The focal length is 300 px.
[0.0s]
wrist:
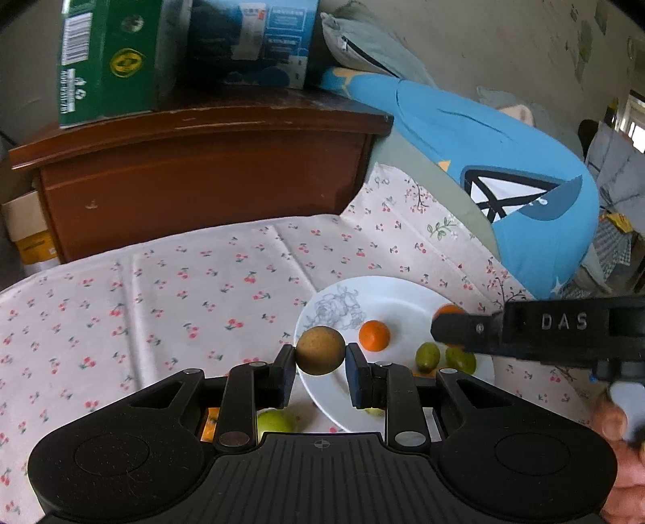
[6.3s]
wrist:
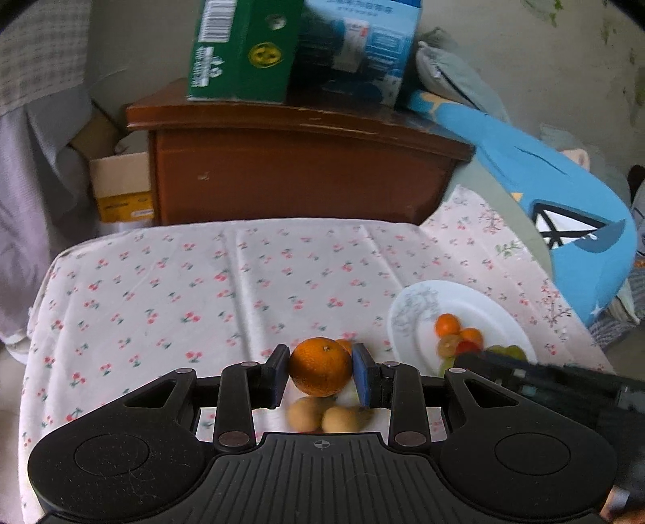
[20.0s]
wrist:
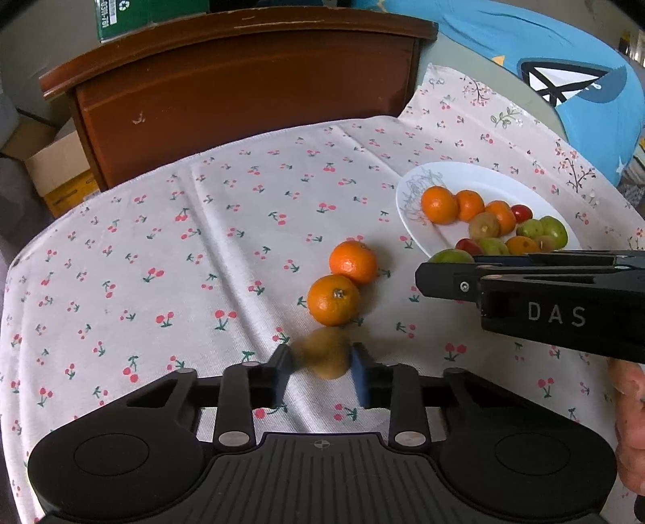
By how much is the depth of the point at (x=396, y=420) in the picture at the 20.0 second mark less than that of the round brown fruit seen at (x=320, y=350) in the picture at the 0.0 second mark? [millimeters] 78 millimeters.
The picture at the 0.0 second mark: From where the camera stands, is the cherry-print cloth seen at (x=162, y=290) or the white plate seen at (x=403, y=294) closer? The cherry-print cloth.
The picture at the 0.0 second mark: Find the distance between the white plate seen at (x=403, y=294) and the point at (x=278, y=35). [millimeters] 487 millimeters.
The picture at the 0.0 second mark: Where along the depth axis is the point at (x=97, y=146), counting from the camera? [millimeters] 225 millimeters.
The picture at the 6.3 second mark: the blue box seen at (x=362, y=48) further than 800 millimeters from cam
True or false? False.
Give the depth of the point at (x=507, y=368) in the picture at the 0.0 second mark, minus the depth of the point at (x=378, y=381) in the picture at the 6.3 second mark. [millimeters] 179 millimeters.
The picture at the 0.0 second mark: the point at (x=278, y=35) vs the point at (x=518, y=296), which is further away The point at (x=278, y=35).
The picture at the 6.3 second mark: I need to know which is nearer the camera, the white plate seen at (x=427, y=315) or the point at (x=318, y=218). The white plate seen at (x=427, y=315).
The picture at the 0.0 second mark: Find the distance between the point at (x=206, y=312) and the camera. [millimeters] 286 millimeters.
